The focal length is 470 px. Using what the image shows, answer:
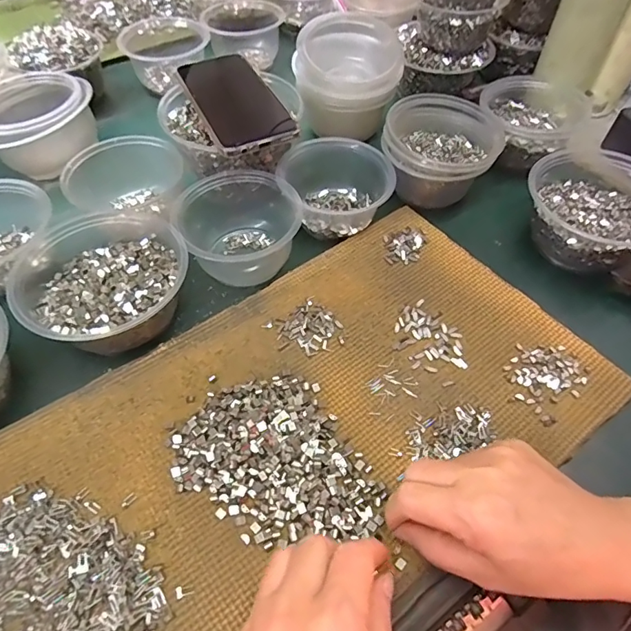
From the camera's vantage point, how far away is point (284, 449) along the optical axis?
33.1 cm

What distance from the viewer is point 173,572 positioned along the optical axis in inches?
11.46

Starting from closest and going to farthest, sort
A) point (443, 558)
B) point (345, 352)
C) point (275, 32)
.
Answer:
point (443, 558) → point (345, 352) → point (275, 32)

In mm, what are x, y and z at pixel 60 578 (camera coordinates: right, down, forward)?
(-156, 160, 285)

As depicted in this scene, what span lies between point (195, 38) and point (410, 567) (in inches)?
26.74

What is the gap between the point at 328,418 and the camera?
1.152ft

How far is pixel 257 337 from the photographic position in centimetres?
40.0

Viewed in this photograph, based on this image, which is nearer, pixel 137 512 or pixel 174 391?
pixel 137 512

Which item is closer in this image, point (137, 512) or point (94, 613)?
point (94, 613)

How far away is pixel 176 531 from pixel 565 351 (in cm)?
32.7

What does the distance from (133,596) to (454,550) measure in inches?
7.56

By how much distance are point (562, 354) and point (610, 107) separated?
400mm

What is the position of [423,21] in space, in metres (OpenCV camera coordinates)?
(0.131, -0.357, 0.566)

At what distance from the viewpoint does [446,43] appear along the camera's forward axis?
560 millimetres

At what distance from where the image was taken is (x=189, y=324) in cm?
41.9

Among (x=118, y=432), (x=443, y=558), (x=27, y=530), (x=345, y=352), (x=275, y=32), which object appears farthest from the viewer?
(x=275, y=32)

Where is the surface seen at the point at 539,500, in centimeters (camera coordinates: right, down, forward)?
(12.0, 9.9, 25.1)

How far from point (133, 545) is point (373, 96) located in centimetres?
48.7

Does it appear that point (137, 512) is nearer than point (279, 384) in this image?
Yes

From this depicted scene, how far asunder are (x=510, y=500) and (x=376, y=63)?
0.495 meters

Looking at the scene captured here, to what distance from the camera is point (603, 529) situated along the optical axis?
0.246 meters

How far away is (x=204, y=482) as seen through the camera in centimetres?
32.0

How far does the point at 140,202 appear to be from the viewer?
0.503m
